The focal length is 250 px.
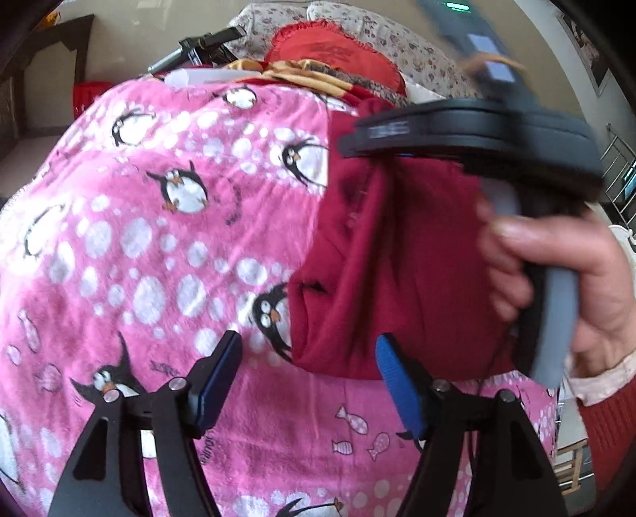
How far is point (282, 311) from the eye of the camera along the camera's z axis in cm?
14.4

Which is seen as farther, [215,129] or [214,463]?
[215,129]

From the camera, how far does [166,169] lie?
0.144 metres

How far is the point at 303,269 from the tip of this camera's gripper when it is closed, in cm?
3.9

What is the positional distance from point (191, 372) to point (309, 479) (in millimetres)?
90

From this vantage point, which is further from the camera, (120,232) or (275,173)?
(275,173)

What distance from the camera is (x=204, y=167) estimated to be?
0.162 m

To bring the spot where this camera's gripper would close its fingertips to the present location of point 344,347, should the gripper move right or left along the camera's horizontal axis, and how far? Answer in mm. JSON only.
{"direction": "right", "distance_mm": 21}

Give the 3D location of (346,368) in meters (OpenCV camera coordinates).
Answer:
(0.022, 0.056, 0.132)

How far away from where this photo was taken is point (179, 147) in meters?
0.160

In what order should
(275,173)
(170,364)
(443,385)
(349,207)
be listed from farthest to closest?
(275,173)
(349,207)
(170,364)
(443,385)

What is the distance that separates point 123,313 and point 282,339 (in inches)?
3.55

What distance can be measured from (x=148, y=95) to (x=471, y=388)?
423mm

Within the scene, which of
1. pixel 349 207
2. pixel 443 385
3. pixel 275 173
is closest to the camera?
pixel 443 385

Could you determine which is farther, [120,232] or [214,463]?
[120,232]

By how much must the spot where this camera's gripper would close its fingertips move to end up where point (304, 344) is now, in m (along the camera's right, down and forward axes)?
(-0.001, 0.007, 0.005)

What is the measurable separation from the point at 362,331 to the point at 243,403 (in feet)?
0.260

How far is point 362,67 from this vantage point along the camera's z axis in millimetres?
457

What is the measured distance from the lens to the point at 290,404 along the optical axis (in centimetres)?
11.9

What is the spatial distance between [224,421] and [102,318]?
8.1cm

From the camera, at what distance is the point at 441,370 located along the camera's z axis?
14.8 centimetres

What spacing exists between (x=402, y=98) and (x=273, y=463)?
49.7 centimetres

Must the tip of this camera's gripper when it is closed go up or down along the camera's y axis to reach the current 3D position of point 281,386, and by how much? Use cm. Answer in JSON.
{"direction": "down", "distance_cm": 2.8}

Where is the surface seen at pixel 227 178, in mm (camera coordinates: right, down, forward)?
(-60, -70, 166)

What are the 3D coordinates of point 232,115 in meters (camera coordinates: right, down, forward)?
(-0.069, -0.144, 0.184)

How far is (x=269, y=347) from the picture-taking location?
0.131 m

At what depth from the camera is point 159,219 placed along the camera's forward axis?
0.407 ft
